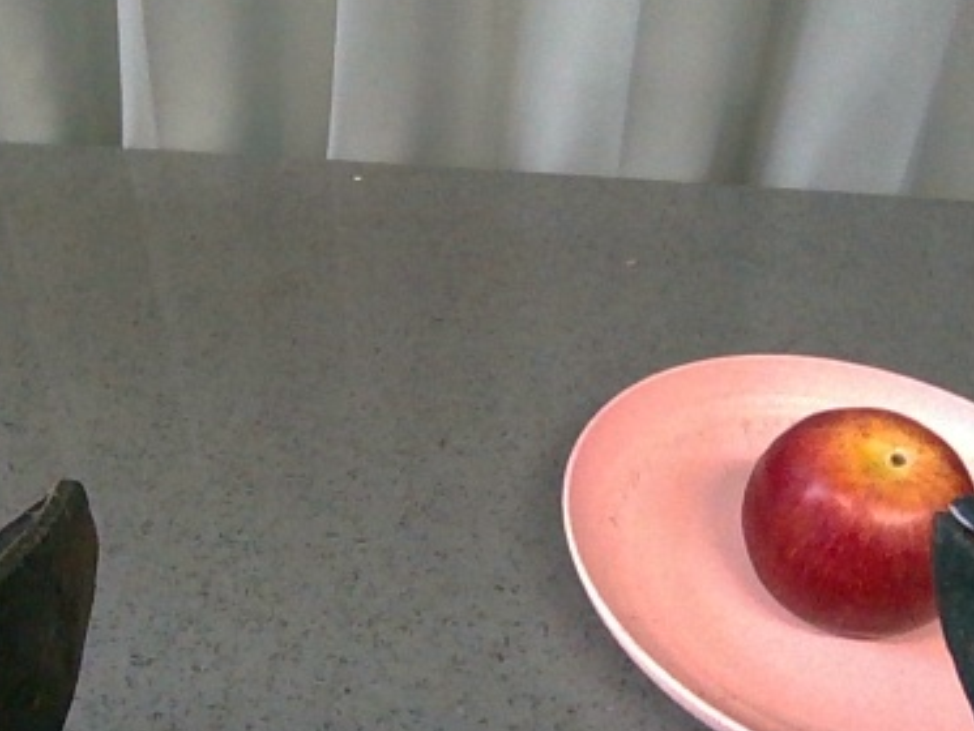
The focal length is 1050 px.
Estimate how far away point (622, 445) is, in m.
0.459
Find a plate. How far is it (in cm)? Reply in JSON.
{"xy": [682, 499], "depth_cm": 44.5}
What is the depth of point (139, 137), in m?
0.763
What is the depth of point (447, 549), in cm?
42.3
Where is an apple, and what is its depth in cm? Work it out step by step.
Pixel: (847, 515)
Edges: (814, 624), (885, 411)
Apparent size = √((885 − 814)² + (624 − 411)²) = 225 px
Real size ≈ 8.0 cm
Depth = focal length × real size / apparent size = 1050 × 8.0 / 225 = 37.3 cm
